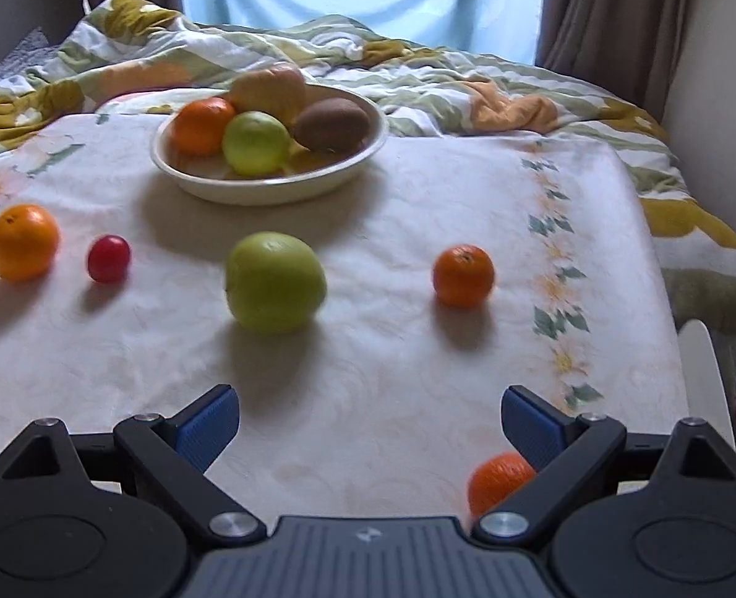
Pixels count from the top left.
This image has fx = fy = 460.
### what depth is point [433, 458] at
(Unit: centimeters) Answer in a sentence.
The depth is 20.2 centimeters.

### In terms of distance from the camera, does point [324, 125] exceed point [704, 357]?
yes

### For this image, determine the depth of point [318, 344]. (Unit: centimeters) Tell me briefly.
Looks like 24.5 centimeters.

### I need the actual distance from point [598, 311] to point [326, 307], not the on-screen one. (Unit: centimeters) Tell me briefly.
Straight line: 16.9 centimeters.

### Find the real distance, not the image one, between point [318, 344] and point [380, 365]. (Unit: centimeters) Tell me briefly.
Straight line: 3.5 centimeters.

